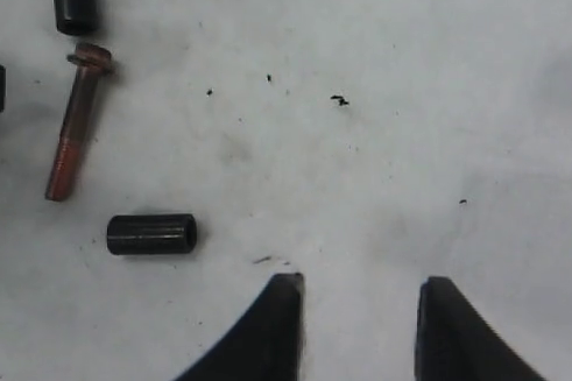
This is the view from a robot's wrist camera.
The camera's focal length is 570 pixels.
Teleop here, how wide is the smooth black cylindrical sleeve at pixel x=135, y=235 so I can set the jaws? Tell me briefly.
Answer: Around 1.7 centimeters, I'd say.
